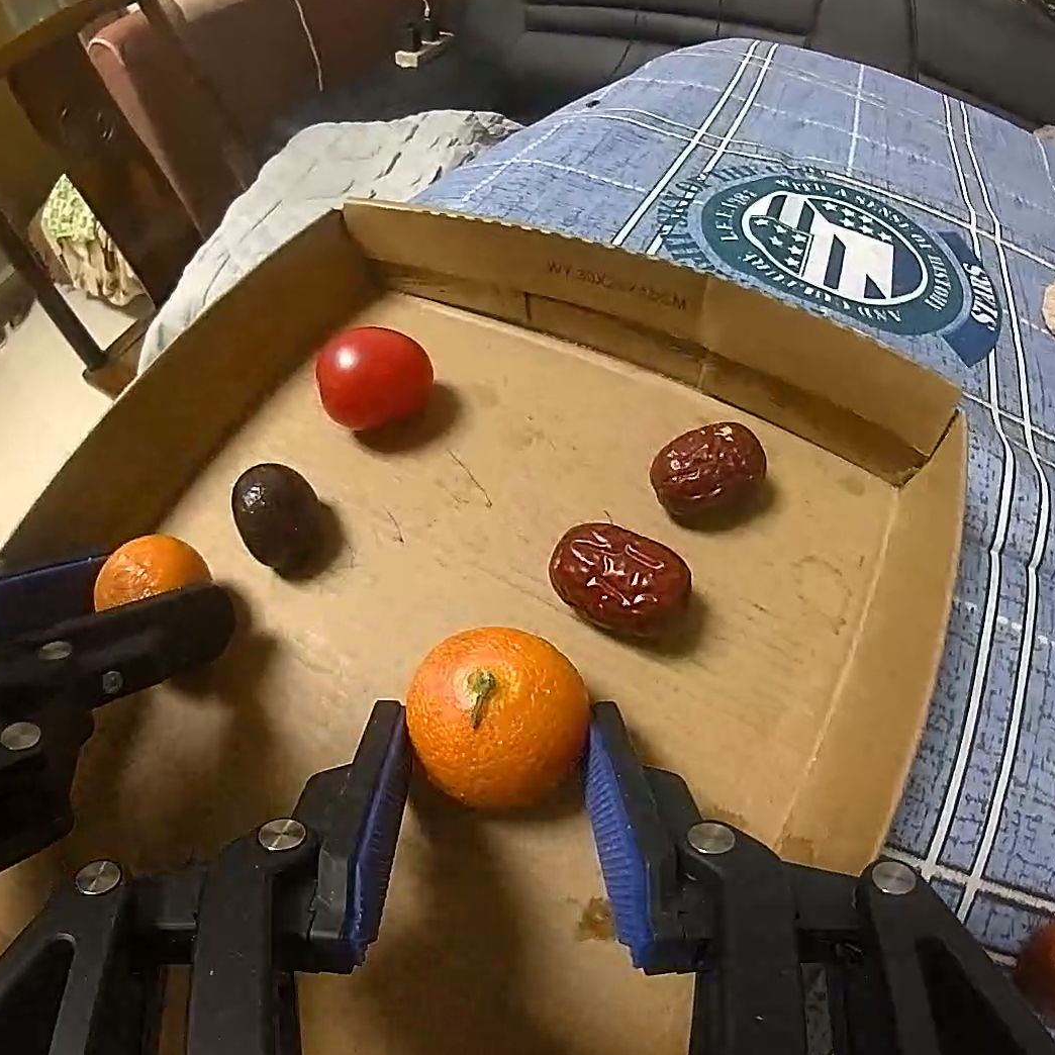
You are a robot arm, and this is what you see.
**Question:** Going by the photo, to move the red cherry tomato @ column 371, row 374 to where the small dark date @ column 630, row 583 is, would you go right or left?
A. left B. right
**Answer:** B. right

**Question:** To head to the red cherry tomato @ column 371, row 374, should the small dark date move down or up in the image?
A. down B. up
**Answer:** B. up

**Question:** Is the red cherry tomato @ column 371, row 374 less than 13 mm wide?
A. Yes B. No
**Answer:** B. No

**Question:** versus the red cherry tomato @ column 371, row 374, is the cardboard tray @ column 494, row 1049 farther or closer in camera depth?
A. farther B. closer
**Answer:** B. closer

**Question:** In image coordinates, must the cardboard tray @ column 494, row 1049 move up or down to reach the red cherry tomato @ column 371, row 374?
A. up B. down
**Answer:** A. up

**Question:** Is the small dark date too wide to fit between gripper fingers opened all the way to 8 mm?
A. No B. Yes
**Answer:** B. Yes

